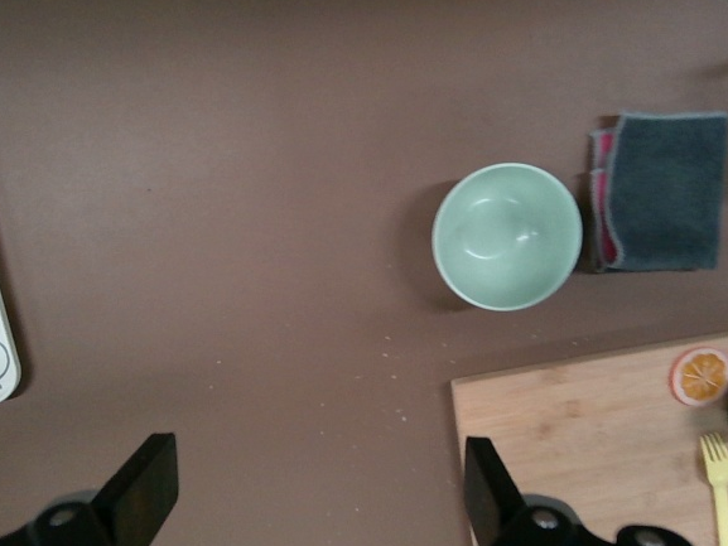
The actual distance between the spot at pixel (352, 380) and the spot at pixel (594, 133) is close to 0.312m.
The depth at the spot at pixel (647, 247) is 0.419m.
The vector from the spot at pixel (326, 541) to the spot at pixel (647, 247) has a length of 0.417m.
Between the spot at pixel (594, 133) and the spot at pixel (326, 541), the one closer to the camera is the spot at pixel (594, 133).
The range from the camera to the spot at pixel (352, 380) is 0.466m.
The distance between the lens and the spot at pixel (285, 356) is 0.459m.
The estimated distance from the spot at pixel (699, 414) to the spot at pixel (261, 377) is 0.420m.
